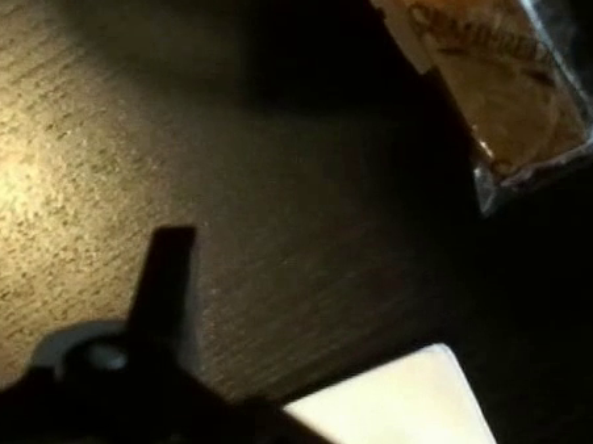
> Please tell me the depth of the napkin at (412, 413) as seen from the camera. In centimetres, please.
26.9 cm.
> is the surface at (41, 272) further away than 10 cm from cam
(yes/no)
Yes.
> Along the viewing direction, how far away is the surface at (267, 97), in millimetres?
243 mm.
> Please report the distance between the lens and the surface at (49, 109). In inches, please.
9.5 in.
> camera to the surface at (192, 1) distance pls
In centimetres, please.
23.6 cm.
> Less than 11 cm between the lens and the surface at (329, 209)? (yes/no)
No.
